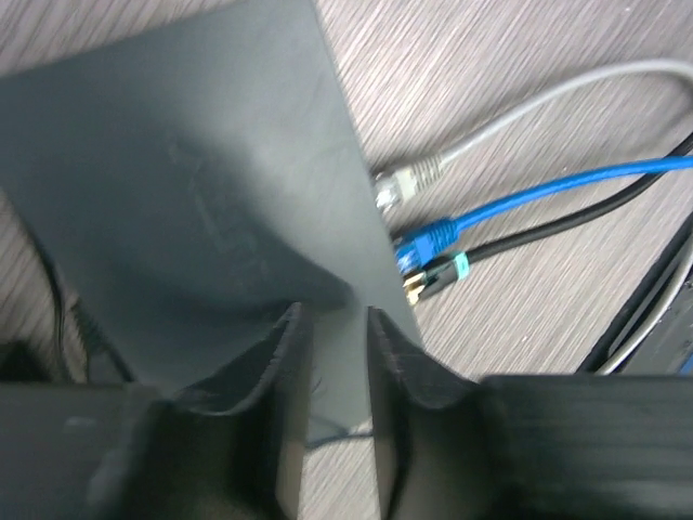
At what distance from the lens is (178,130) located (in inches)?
4.76

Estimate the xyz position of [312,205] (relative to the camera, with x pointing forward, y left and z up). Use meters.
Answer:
(0.142, 0.012, 0.019)

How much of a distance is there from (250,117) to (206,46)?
0.072ft

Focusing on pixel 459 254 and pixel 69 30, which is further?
pixel 459 254

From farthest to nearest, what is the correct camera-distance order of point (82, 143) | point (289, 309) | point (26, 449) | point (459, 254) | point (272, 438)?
point (459, 254) → point (289, 309) → point (82, 143) → point (272, 438) → point (26, 449)

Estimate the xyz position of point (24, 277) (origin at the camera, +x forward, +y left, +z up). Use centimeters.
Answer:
(13.9, 10.7, -0.5)

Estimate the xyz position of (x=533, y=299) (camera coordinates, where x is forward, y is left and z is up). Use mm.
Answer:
(231, -101, -20)

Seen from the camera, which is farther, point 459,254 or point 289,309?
point 459,254

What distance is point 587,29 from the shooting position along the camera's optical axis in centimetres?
19.3

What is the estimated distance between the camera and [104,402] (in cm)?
3.3

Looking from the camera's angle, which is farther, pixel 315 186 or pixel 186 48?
pixel 315 186

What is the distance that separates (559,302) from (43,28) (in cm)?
25.6

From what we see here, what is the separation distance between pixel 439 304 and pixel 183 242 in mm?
125

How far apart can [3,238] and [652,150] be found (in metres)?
0.300

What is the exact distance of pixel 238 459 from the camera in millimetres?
54

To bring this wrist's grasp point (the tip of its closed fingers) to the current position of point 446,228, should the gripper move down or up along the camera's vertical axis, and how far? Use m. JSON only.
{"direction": "up", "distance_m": 0.032}

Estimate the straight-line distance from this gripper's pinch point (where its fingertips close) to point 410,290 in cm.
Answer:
4.0

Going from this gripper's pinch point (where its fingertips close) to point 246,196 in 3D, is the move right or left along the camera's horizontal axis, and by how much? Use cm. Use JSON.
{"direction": "left", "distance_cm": 2.8}

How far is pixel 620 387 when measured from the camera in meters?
0.034

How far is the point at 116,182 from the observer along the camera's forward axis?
0.389 ft

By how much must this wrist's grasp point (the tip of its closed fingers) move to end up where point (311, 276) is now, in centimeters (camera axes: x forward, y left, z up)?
(0.0, 0.9, 1.3)

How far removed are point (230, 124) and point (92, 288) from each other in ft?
0.207

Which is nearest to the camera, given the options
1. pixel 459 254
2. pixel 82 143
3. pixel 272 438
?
pixel 272 438

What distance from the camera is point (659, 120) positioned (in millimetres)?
228

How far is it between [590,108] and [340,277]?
15.6 centimetres

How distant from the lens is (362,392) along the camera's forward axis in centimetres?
17.4

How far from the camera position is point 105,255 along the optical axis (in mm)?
123
